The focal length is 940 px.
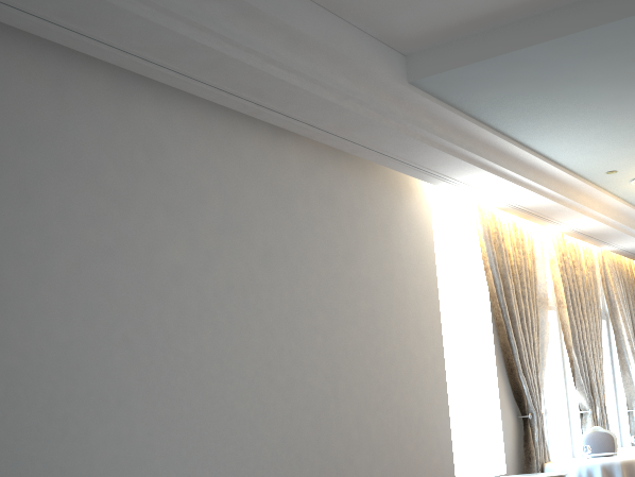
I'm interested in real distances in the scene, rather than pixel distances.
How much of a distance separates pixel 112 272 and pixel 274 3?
7.08 ft

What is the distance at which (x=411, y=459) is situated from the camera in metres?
9.47

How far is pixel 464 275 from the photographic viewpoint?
11961mm

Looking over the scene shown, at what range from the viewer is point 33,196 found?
617cm

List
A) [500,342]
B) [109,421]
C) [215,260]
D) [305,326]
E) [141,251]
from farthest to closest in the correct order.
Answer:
1. [500,342]
2. [305,326]
3. [215,260]
4. [141,251]
5. [109,421]

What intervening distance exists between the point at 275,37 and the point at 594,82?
3.13 metres

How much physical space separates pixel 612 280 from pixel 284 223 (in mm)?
8835

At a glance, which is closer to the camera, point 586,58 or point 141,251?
point 141,251

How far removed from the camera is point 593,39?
7407 millimetres

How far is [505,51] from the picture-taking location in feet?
24.9

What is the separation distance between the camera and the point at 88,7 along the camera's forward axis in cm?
583

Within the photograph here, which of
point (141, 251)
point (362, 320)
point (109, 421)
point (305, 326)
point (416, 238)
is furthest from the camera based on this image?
point (416, 238)

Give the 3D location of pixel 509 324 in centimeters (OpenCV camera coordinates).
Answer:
(241, 108, 1167)

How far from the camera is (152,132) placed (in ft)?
23.6

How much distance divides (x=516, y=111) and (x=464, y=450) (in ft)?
15.4

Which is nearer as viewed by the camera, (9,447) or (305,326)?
(9,447)

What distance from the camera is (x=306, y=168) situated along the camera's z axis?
882 centimetres

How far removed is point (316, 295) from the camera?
28.2ft

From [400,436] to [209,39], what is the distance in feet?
15.4

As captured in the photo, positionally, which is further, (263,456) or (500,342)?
(500,342)

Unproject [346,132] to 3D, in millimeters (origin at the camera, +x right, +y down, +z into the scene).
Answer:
(263, -941, 8452)

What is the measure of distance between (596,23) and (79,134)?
3.90 m

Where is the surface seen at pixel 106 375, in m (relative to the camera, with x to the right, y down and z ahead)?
(-1.41, 0.92, 6.38)
